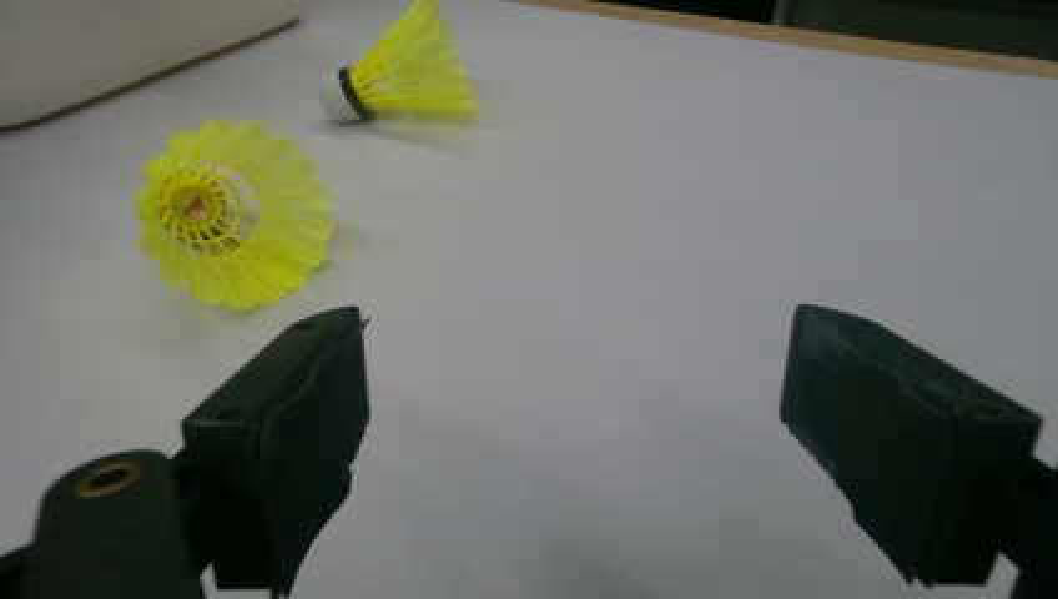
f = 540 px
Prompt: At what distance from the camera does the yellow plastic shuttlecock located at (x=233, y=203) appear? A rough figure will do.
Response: about 21 centimeters

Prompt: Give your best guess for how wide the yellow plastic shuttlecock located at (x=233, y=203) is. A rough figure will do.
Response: about 6 centimeters

